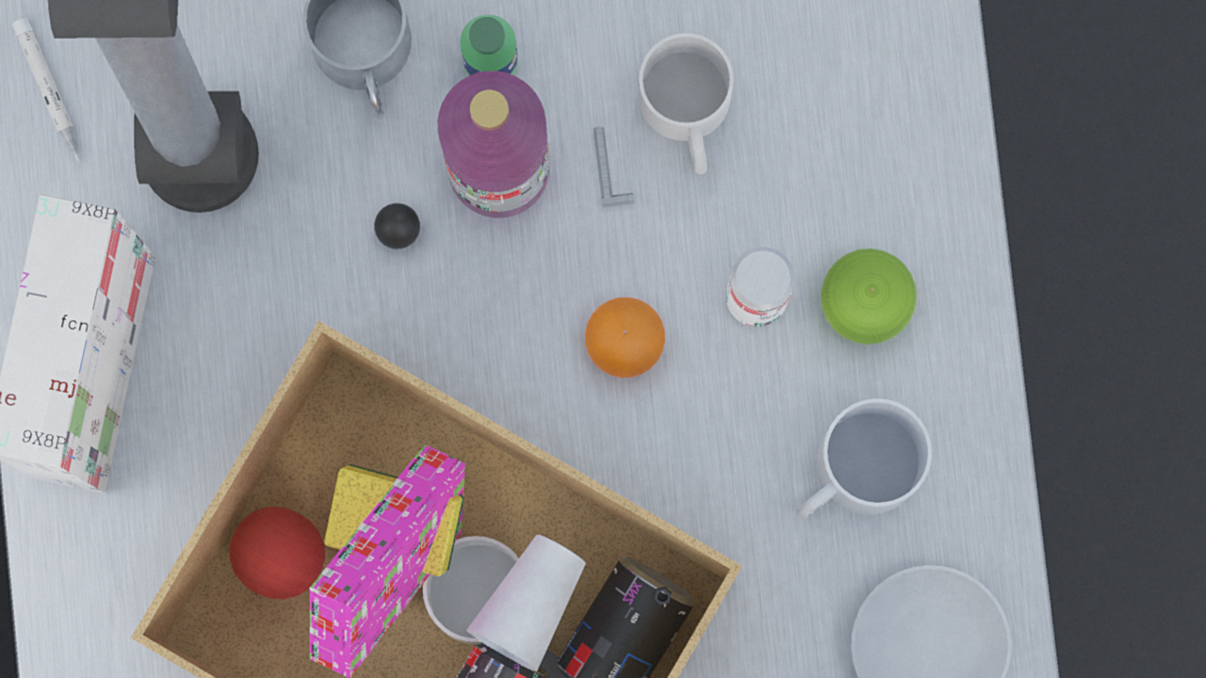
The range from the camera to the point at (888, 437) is 3.48 meters.
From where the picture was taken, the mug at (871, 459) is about 3.48 meters away.
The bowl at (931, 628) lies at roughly 3.46 meters from the camera.
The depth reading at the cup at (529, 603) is 3.30 meters.
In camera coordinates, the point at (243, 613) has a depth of 3.46 meters.
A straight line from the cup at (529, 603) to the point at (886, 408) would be 0.36 meters long.
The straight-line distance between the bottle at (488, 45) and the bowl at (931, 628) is 0.62 meters.
